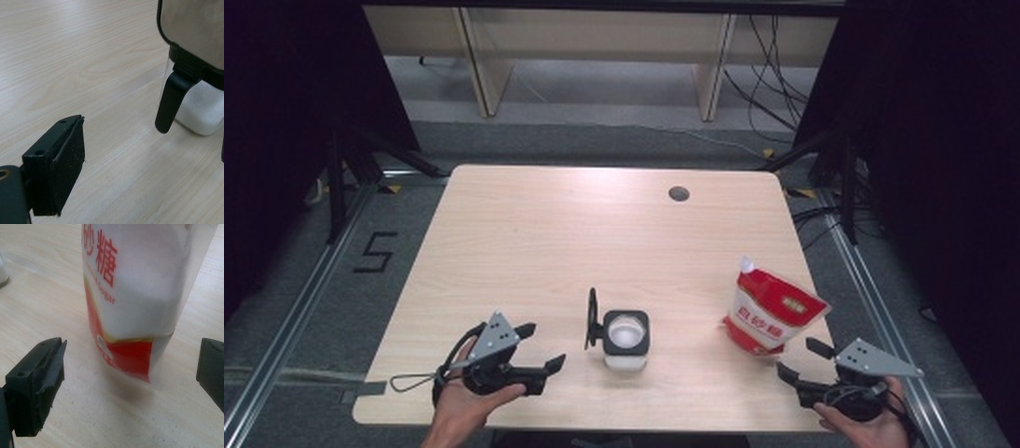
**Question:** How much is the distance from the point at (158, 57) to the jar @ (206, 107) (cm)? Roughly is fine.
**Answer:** 14 centimetres.

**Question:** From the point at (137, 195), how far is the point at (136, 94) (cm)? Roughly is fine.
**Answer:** 12 centimetres.

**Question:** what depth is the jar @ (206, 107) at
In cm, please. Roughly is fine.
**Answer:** 18 centimetres.

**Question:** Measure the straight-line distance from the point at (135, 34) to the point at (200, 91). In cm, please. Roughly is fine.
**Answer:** 19 centimetres.

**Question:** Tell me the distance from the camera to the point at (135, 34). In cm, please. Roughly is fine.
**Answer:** 33 centimetres.

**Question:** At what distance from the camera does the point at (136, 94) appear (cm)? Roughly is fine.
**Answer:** 24 centimetres.

